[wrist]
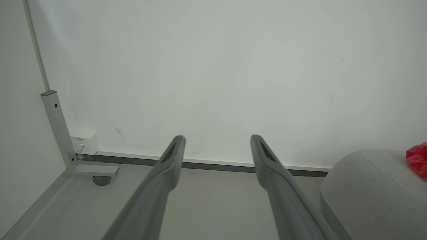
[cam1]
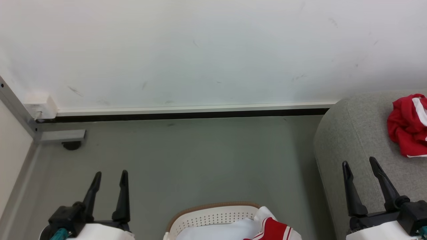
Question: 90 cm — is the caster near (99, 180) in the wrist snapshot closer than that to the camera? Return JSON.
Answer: {"result": true}

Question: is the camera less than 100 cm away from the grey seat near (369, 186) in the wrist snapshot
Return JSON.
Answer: {"result": true}

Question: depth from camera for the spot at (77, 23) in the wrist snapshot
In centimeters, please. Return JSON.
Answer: {"result_cm": 51.3}

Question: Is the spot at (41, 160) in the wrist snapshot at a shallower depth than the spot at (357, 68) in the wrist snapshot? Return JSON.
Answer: {"result": true}

